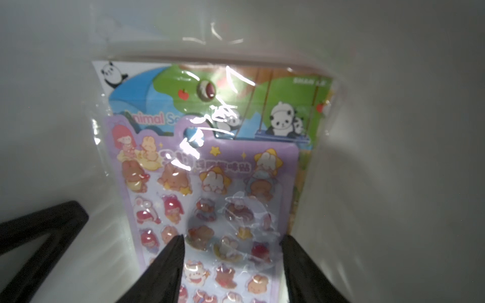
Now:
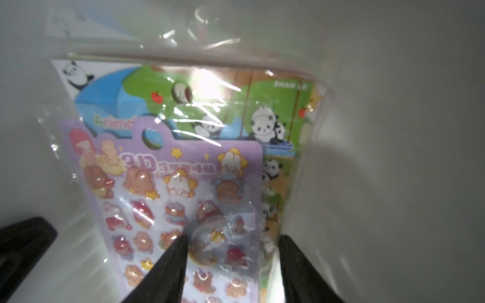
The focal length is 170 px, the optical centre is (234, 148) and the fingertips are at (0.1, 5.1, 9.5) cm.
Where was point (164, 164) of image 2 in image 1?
[201, 162]
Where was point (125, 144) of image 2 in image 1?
[166, 140]
